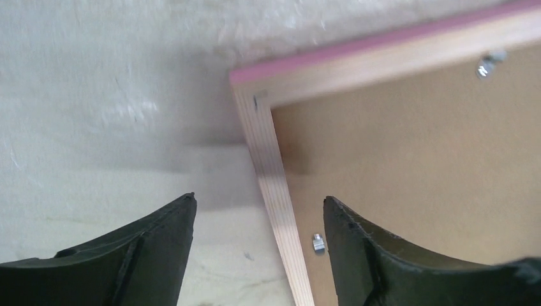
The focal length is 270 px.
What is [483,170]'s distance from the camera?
0.643ft

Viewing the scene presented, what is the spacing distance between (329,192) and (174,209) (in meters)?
0.11

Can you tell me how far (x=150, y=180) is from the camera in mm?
164

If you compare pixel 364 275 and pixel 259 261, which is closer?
pixel 364 275

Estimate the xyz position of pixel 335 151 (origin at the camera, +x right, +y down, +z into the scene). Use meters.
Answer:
(0.040, -0.002, 0.170)

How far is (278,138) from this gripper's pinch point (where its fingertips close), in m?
0.04

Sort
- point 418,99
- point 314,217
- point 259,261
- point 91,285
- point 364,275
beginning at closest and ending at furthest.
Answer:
point 91,285
point 364,275
point 418,99
point 314,217
point 259,261

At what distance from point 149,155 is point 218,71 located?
0.205ft

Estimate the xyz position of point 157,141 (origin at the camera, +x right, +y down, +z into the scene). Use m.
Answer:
(-0.062, -0.007, 0.150)

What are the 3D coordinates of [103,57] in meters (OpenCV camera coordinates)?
(-0.075, -0.044, 0.124)

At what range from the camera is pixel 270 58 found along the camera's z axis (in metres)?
0.13

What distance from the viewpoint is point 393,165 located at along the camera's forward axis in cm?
18.3

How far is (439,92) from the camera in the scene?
0.16 m

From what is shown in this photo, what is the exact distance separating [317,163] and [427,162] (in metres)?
0.08

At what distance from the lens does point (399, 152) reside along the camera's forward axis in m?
0.18

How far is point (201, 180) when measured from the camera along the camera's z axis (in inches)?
6.63

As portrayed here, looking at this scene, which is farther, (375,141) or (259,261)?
(259,261)

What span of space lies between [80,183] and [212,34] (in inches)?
4.50

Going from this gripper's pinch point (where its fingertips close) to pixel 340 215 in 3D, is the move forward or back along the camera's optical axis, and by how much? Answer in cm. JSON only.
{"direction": "back", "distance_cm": 3.5}

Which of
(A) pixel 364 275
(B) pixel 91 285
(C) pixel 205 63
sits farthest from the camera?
(C) pixel 205 63

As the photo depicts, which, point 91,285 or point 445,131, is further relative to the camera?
point 445,131

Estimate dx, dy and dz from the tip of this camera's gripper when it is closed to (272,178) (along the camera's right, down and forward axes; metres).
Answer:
(0.009, -0.010, 0.017)

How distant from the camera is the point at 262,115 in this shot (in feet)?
0.47

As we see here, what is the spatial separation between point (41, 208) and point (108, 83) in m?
0.10

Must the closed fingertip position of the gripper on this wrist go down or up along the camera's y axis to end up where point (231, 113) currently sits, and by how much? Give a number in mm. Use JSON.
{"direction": "up", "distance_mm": 46}

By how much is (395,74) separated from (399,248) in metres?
0.10

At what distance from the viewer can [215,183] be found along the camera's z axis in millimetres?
171
